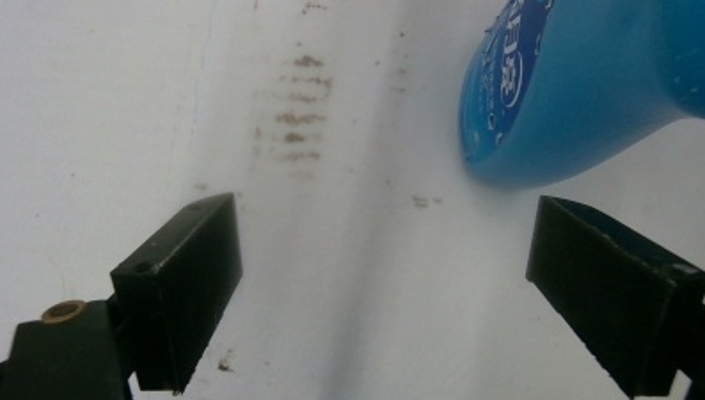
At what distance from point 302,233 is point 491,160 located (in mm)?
107

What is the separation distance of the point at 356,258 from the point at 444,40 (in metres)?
0.14

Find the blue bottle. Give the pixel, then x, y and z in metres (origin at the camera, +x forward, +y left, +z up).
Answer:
[583,88], at (0.102, -0.061, 0.029)

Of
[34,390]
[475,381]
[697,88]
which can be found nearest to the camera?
[34,390]

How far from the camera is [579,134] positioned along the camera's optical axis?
0.12 meters

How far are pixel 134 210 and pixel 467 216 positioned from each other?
0.630ft

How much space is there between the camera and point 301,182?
22.0cm

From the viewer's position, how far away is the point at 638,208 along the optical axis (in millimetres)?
214

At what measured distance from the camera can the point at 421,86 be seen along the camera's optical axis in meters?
0.22

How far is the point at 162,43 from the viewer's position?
228mm

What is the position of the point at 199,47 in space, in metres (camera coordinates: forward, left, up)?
(0.227, 0.091, 0.091)

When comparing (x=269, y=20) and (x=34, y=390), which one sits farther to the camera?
(x=269, y=20)

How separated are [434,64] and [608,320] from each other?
178 mm

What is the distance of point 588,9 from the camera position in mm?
92

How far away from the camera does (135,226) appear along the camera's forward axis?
222mm

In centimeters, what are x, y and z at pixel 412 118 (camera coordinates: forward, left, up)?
(22.0, -3.4, 4.6)

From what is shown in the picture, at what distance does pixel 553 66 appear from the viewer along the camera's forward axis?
0.367ft

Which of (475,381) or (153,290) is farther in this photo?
(475,381)
